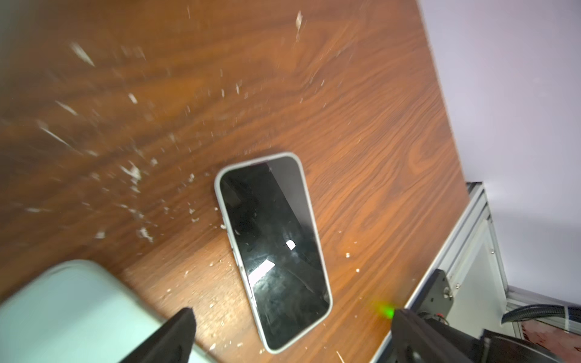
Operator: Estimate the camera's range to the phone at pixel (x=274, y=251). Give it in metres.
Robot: 0.178 m
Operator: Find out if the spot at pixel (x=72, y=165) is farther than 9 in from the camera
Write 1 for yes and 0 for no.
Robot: 0
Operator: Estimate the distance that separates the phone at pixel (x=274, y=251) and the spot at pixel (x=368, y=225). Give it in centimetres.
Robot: 12.4 cm
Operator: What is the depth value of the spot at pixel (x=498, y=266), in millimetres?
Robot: 449 mm
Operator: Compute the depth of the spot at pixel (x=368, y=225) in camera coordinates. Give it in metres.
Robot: 0.241 m
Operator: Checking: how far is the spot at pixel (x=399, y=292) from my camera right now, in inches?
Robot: 10.8 in
